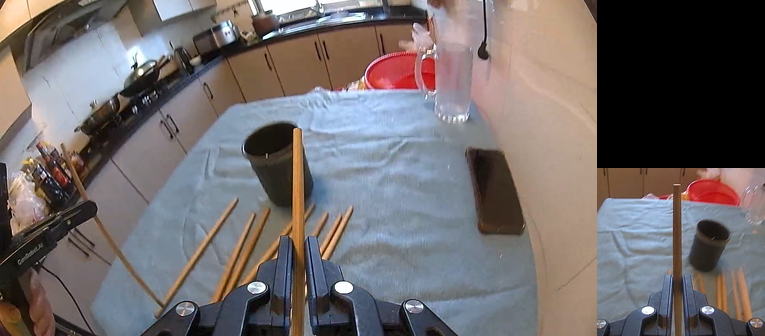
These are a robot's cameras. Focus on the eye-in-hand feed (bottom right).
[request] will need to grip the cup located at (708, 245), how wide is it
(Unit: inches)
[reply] 3 inches.
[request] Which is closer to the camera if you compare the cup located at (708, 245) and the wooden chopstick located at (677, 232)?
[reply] The wooden chopstick.
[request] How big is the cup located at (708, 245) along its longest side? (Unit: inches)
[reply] 5 inches.
